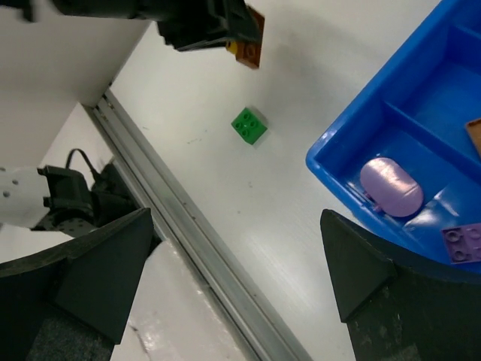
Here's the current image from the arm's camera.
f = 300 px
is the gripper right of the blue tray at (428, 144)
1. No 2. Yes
1. No

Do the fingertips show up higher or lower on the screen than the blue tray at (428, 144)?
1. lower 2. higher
1. lower

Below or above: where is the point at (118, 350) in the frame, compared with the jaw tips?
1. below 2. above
1. below

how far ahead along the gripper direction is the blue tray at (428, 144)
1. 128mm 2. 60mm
1. 128mm

